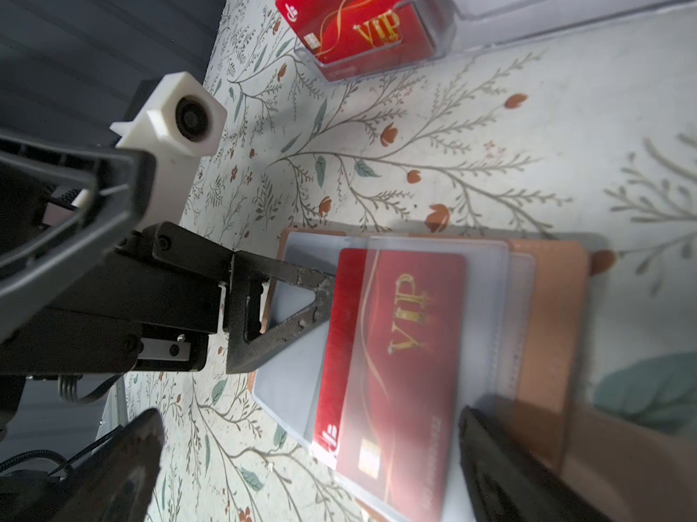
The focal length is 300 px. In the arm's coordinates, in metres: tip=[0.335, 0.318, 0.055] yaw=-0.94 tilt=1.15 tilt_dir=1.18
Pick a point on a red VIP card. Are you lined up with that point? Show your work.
Red VIP card: pixel (405, 360)
Going straight down, the gripper lands at: (376, 421)
Offset right in the picture: about 0.016 m
Offset up in the picture: about 0.019 m
Picture right, in the arm's axes = (cos(yaw), sin(yaw)) = (cos(-0.94), sin(-0.94)) = (0.590, -0.808)
Picture up, in the arm's axes = (-sin(yaw), cos(yaw)) = (0.808, 0.590)
Move = offset right * picture right + offset up * picture up = 0.016 * (0.590, -0.808) + 0.019 * (0.808, 0.590) = (0.025, -0.002) m
Goal = tip + move = (0.335, 0.318) + (0.025, -0.002) = (0.360, 0.316) m
Distance to move = sqrt(0.025^2 + (-0.002)^2) = 0.025 m
Lined up (within 0.02 m)? 0.025 >= 0.02, so no
